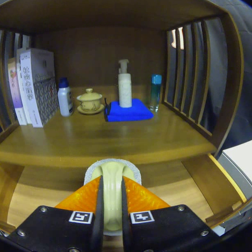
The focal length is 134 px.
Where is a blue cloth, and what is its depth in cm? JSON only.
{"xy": [128, 111], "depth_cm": 40.6}
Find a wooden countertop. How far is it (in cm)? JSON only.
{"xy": [100, 142], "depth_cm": 29.0}
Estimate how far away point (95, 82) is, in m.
0.499
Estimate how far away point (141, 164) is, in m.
0.225
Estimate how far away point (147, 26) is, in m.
0.373
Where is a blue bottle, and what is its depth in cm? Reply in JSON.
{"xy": [156, 89], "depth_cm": 43.6}
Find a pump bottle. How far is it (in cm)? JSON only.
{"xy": [125, 85], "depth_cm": 43.1}
